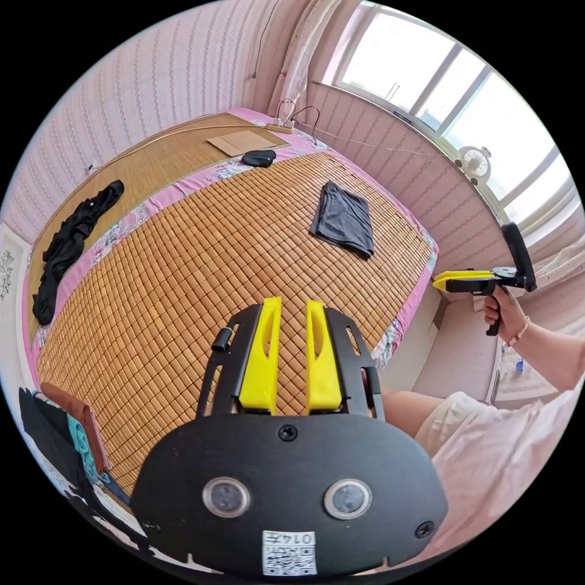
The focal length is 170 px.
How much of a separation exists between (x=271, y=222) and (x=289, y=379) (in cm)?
54.0

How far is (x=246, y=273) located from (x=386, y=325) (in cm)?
51.9

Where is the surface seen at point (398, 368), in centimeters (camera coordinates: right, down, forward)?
(86.2, 58.8, 120.3)

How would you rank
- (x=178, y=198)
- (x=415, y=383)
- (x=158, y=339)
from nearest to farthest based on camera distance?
(x=158, y=339) → (x=178, y=198) → (x=415, y=383)

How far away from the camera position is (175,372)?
1.244ft

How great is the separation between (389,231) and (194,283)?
0.876 metres

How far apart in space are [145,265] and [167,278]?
0.119 metres

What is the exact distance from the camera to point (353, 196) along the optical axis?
2.479 feet

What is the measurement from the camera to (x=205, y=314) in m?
0.453

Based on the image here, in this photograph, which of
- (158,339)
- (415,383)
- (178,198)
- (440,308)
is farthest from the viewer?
(440,308)

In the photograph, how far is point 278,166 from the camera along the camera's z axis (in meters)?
0.742

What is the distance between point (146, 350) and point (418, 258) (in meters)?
1.196

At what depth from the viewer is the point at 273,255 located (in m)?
0.561

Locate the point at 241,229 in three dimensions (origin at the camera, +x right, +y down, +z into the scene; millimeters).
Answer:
(-192, -246, 568)

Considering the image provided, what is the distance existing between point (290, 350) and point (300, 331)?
0.063m

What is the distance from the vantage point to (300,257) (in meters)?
0.579

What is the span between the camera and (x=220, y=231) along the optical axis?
54.7 centimetres

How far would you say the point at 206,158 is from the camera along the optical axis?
67.6cm

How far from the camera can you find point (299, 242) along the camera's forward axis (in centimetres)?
60.1

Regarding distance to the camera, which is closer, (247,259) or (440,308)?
(247,259)

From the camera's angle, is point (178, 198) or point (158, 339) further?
point (178, 198)

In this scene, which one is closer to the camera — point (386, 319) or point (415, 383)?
point (386, 319)

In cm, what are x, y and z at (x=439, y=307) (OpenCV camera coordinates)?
(163.3, 10.4, 153.0)
